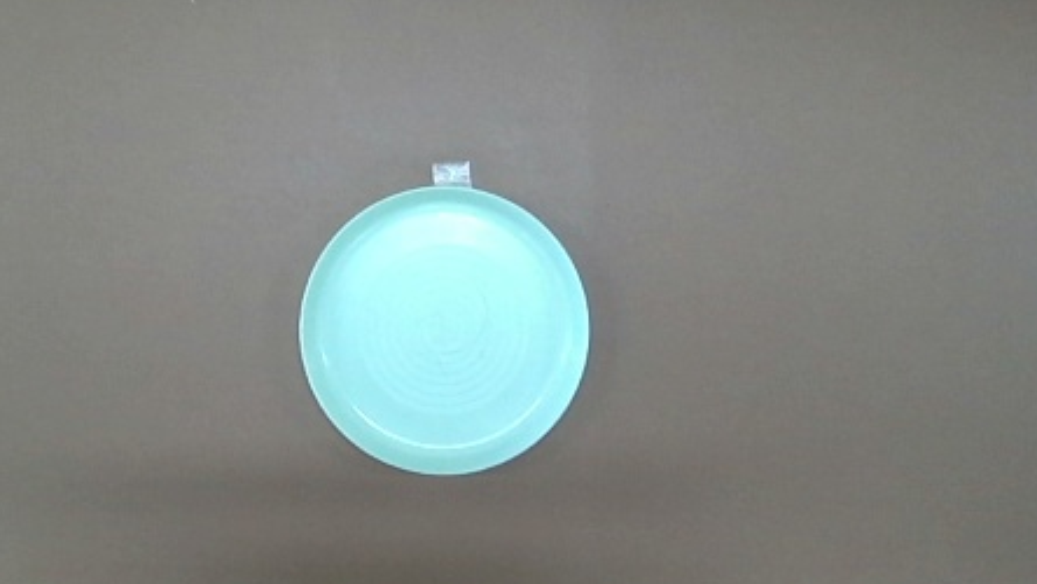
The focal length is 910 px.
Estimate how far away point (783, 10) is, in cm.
59.1
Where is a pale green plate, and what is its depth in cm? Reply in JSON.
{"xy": [444, 330], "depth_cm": 59.2}
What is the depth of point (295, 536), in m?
0.60
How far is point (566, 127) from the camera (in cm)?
59.3
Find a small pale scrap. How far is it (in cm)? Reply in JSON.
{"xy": [449, 171], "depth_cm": 59.5}
